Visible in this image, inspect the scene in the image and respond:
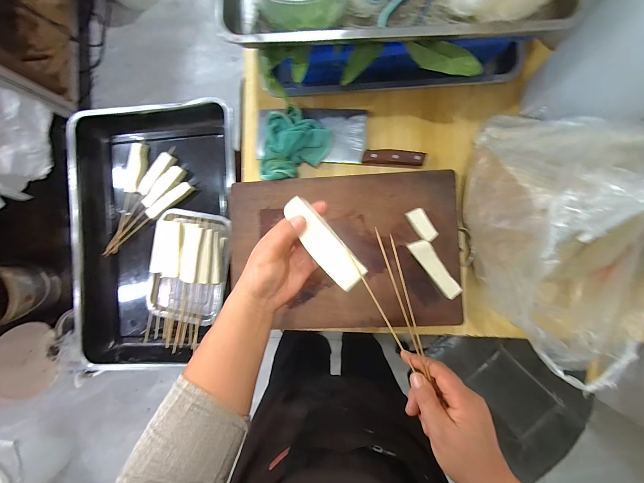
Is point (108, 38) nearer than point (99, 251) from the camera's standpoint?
No

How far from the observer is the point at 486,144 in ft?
1.675

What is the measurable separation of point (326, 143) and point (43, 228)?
1243 millimetres

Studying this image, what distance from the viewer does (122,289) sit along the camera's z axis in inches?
27.33

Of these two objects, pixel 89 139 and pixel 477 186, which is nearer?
pixel 477 186

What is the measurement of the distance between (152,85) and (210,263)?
1.403 meters

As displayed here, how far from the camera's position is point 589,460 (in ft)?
4.041

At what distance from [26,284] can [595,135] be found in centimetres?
175.1

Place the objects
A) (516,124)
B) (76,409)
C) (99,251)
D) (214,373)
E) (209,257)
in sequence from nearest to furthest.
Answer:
(214,373), (516,124), (209,257), (99,251), (76,409)

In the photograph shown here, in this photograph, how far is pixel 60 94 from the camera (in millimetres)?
1223

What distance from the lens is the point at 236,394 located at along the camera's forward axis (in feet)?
1.055

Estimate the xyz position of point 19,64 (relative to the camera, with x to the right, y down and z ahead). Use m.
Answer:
(-1.143, -0.668, 1.040)

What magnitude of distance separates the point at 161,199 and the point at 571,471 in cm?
197.3

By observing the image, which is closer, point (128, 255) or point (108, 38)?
point (128, 255)

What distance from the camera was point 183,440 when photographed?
280mm

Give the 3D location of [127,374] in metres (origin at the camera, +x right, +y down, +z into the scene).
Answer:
(-1.108, 0.758, 1.572)

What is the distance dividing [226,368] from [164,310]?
0.442 metres

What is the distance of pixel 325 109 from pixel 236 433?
1.925 feet

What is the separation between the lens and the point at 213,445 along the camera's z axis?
291mm

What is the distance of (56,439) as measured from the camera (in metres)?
1.376

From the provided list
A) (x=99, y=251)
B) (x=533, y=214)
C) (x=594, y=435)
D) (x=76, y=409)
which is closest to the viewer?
(x=533, y=214)

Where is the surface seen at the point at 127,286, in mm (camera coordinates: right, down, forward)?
(-493, 115, 699)

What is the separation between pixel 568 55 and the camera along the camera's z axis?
433mm
